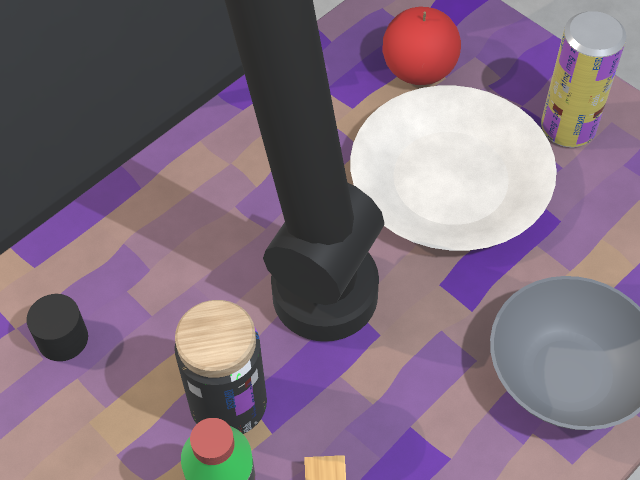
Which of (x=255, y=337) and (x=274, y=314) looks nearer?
(x=255, y=337)

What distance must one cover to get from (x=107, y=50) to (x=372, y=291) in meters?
0.67

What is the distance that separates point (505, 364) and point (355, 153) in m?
0.25

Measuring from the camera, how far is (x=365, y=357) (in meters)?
0.92

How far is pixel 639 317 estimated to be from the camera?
89.3 cm

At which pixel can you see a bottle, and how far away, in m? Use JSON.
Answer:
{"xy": [217, 453], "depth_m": 0.751}

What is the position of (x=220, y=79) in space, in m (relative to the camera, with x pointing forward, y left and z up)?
(1.661, 0.152, 0.245)

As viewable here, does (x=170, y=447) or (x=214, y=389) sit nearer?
(x=214, y=389)

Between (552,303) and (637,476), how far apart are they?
0.87 meters

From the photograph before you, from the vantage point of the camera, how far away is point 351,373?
0.91m

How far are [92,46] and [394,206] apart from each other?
1.923ft

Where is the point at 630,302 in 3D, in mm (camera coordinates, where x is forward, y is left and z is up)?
(896, -255, -51)

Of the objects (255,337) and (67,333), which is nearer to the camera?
(255,337)

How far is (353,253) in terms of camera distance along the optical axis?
0.85 meters

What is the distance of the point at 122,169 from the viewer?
1029 mm

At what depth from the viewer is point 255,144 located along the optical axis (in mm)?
1043

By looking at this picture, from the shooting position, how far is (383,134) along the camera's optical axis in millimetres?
1030

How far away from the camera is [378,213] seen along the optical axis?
87.0 cm

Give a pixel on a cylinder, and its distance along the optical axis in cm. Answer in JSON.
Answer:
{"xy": [57, 327], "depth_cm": 89.3}
